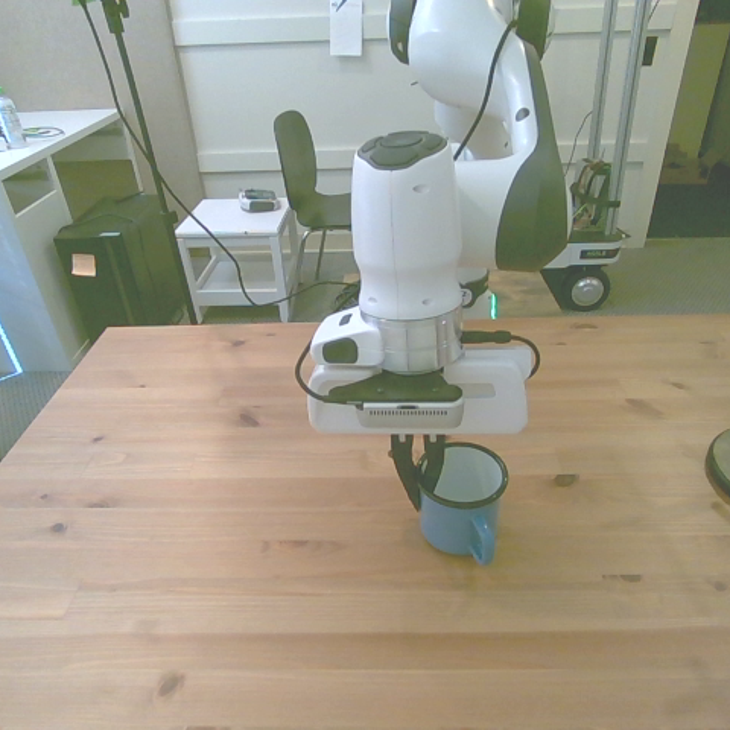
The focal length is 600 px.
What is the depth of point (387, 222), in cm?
43.8
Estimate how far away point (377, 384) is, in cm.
53.4
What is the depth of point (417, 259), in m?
0.447
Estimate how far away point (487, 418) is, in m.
0.530
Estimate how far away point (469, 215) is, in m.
0.502
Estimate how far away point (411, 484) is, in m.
0.586
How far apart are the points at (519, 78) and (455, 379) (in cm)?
29.4
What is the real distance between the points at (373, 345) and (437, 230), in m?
0.108
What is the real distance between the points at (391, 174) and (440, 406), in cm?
20.8
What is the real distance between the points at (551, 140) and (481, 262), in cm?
12.2
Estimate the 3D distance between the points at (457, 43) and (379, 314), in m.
0.311
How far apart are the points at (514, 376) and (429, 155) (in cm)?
19.5
